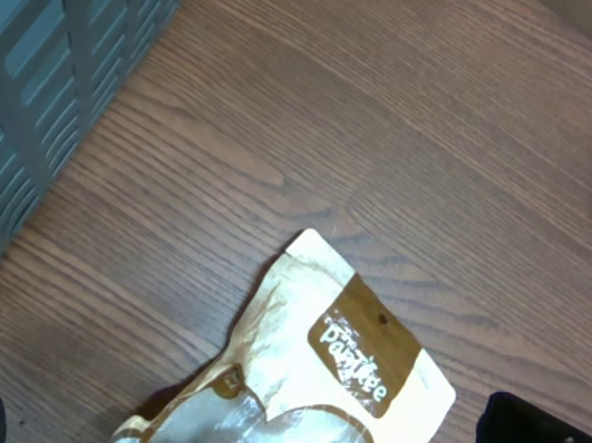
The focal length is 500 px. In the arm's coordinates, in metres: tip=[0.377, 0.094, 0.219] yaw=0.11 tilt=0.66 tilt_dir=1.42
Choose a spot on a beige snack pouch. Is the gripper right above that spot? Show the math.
Beige snack pouch: at (322, 395)
Going straight down, the gripper lands at: (161, 352)
Offset right in the picture ≈ 0.093 m
Offset up in the picture ≈ -0.022 m
Picture right, in the arm's axes = (cos(yaw), sin(yaw)) = (cos(0.11), sin(0.11)) = (0.994, 0.110)
Picture up, in the arm's axes = (-sin(yaw), cos(yaw)) = (-0.110, 0.994)
Move = offset right * picture right + offset up * picture up = 0.093 * (0.994, 0.110) + (-0.022) * (-0.110, 0.994) = (0.095, -0.012) m
Target = tip + move = (0.377, 0.094) + (0.095, -0.012) = (0.472, 0.082) m
Distance to move = sqrt(0.095^2 + (-0.012)^2) = 0.096 m
Lined up (within 0.02 m)? 0.096 >= 0.02, so no
